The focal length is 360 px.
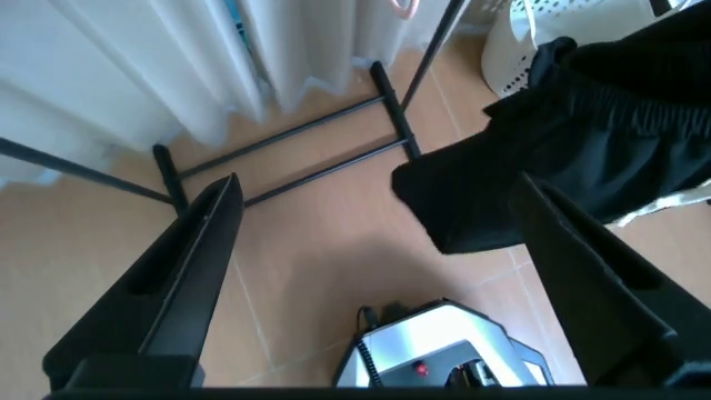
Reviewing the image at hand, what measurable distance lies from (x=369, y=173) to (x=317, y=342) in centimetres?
53.7

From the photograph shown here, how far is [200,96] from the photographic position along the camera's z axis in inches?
37.12

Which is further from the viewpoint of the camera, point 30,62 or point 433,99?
point 433,99

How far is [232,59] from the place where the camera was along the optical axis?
0.775 metres

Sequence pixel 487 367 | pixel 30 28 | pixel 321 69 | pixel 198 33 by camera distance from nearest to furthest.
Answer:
pixel 30 28
pixel 198 33
pixel 487 367
pixel 321 69

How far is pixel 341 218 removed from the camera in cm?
113.4

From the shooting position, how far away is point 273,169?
1147 millimetres

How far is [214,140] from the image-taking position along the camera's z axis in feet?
3.707

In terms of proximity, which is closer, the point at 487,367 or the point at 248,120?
the point at 487,367

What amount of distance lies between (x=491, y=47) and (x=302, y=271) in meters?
0.896

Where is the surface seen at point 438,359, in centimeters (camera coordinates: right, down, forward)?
(20.6, 38.2, 86.5)

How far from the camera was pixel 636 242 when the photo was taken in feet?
3.853

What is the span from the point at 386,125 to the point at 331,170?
9.19 inches

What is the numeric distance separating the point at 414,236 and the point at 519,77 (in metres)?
0.548

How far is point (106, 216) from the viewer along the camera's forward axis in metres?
1.116

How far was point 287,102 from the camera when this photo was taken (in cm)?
110.0

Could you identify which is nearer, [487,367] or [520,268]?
[487,367]

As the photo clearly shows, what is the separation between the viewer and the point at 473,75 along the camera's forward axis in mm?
1232

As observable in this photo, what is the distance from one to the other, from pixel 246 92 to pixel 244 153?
10.26 inches

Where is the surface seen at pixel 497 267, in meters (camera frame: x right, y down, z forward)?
(0.454, 0.212, 1.137)

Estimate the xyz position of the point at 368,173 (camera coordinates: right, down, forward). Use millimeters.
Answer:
(53, -81, 1159)

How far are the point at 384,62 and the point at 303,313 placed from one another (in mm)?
822

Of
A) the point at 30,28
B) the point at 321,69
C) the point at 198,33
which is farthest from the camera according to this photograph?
the point at 321,69
